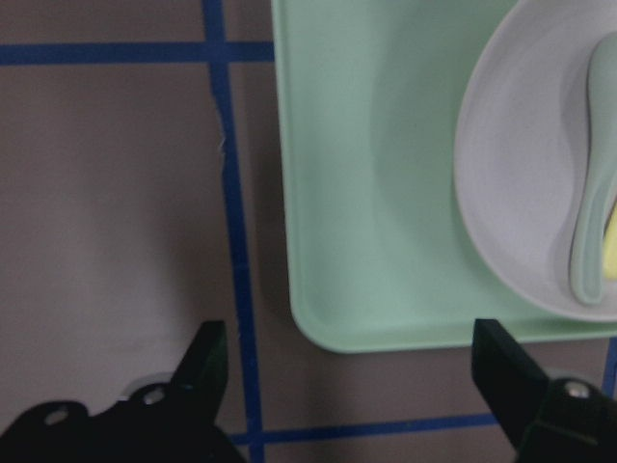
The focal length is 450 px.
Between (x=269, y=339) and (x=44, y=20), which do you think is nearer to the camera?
(x=44, y=20)

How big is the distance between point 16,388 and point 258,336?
0.135 metres

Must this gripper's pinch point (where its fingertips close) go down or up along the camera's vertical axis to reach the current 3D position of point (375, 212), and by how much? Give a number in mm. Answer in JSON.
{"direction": "up", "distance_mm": 48}

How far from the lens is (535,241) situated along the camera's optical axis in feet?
0.837

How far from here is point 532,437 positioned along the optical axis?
0.271 ft

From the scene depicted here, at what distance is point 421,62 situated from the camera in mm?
228

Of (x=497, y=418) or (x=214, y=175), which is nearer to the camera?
(x=497, y=418)

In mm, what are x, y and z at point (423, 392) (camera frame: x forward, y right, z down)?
(277, 66, 100)

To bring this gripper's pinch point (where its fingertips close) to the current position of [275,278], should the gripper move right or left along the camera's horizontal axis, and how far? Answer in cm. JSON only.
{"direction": "left", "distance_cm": 3.4}

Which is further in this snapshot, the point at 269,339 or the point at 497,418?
the point at 269,339

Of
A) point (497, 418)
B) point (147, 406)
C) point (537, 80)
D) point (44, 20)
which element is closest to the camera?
point (147, 406)

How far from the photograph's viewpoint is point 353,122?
0.232m

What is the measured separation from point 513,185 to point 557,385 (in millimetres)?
158

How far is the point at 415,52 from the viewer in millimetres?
226

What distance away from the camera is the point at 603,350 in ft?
0.925

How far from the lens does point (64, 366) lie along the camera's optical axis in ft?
0.810

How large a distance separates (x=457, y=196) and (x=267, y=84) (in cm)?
11.4

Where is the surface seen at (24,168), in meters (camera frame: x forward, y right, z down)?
(0.223, -0.145, -0.031)

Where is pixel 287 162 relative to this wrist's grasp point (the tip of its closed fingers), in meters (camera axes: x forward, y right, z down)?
(0.066, -0.026, -0.072)

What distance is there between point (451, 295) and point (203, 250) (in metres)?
0.141

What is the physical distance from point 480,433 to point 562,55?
230 millimetres

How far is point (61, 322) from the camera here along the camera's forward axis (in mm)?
240

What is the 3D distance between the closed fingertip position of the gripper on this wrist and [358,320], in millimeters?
98

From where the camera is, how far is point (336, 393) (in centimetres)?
27.0

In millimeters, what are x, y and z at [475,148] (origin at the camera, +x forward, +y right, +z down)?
(236, 83, -43)

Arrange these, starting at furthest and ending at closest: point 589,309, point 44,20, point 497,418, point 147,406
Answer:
point 589,309 > point 44,20 > point 497,418 > point 147,406

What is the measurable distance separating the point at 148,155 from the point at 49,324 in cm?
10.6
